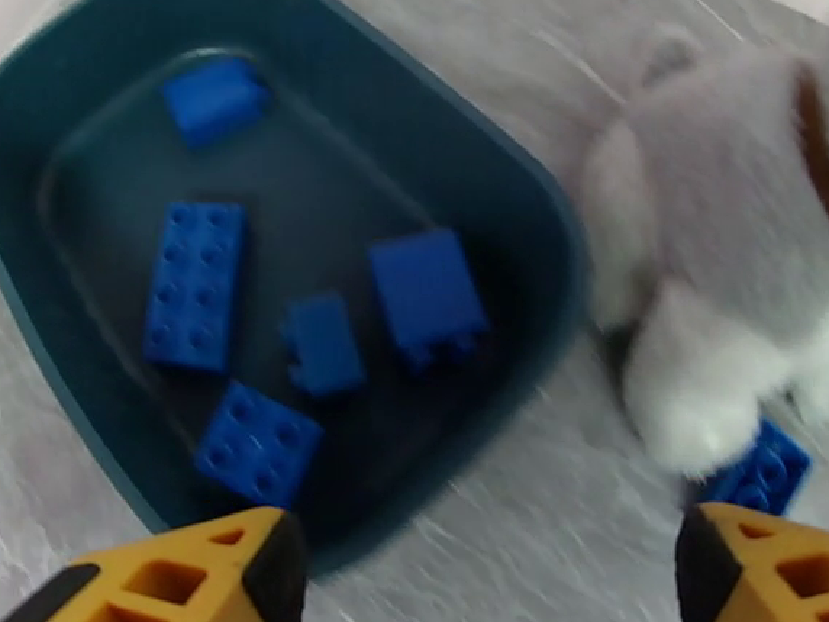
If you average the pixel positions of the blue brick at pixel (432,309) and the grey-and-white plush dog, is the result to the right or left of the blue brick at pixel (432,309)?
right
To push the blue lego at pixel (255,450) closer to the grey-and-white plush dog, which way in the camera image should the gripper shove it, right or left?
right
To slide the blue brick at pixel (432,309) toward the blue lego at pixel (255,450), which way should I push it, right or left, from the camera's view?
left
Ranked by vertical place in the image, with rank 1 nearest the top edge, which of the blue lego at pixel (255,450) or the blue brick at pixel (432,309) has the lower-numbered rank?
the blue brick
